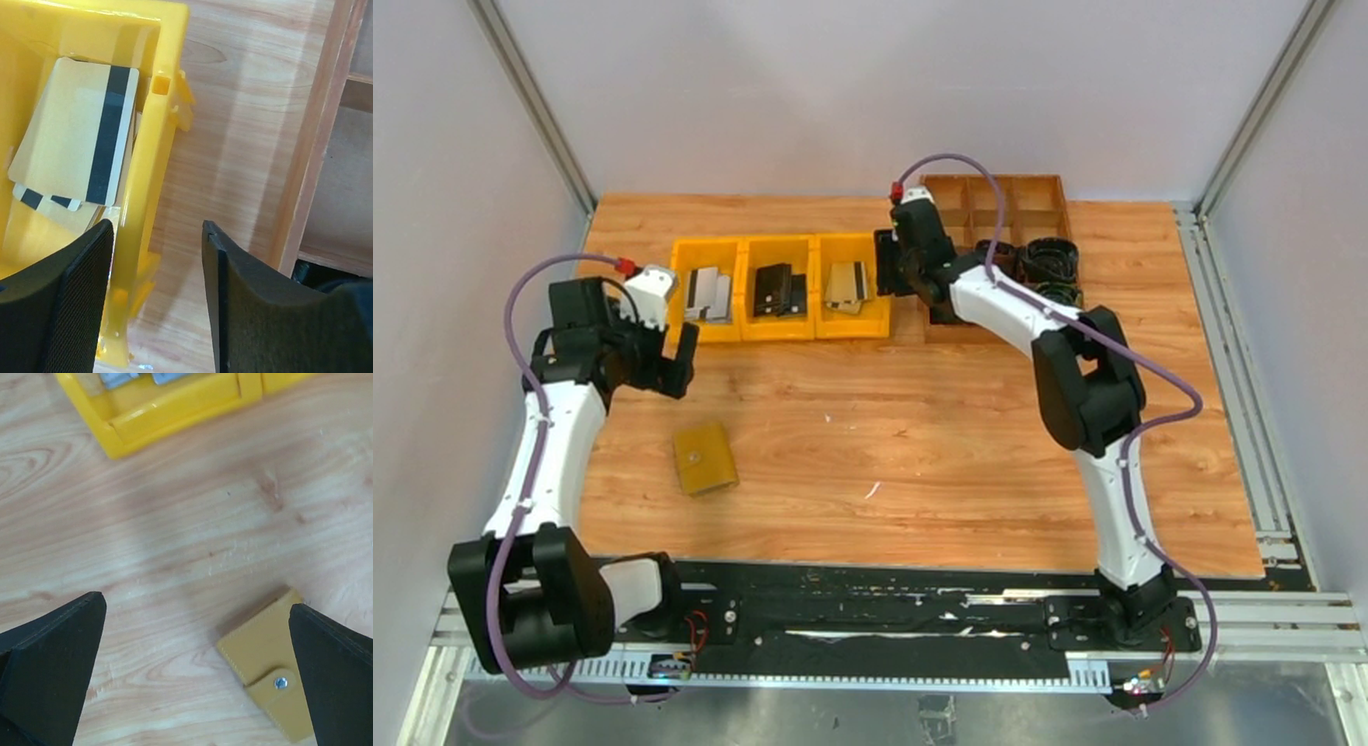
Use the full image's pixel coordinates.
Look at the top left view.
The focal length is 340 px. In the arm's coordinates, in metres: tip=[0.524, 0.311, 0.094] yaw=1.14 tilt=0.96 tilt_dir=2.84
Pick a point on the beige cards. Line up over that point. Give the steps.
Beige cards: pixel (78, 140)
Where the gripper would land: (178, 223)
Error right in the image ~ -0.060 m
Error up in the image ~ 0.052 m
Image right, in the arm's axes = (cos(yaw), sin(yaw)) = (cos(1.14), sin(1.14)) = (0.418, 0.909)
Image up, in the arm's axes = (-sin(yaw), cos(yaw)) = (-0.909, 0.418)
Move = error right * image right + error up * image up = -0.060 * (0.418, 0.909) + 0.052 * (-0.909, 0.418) = (-0.072, -0.033) m
New position = tip + move = (0.524, 0.311) + (-0.072, -0.033) = (0.452, 0.278) m
Length of the move = sqrt((-0.072)**2 + (-0.033)**2) = 0.079 m
Already lined up (within 0.02 m)? 0.079 >= 0.02, so no
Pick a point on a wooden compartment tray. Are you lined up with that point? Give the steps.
Wooden compartment tray: pixel (318, 140)
Where the gripper would land: (178, 223)
Error right in the image ~ 0.073 m
Error up in the image ~ 0.041 m
Image right, in the arm's axes = (cos(yaw), sin(yaw)) = (cos(1.14), sin(1.14)) = (0.418, 0.909)
Image up, in the arm's axes = (-sin(yaw), cos(yaw)) = (-0.909, 0.418)
Move = error right * image right + error up * image up = 0.073 * (0.418, 0.909) + 0.041 * (-0.909, 0.418) = (-0.007, 0.083) m
New position = tip + move = (0.524, 0.311) + (-0.007, 0.083) = (0.517, 0.394) m
Length of the move = sqrt((-0.007)**2 + 0.083**2) = 0.083 m
Lined up (within 0.02 m)? 0.083 >= 0.02, so no
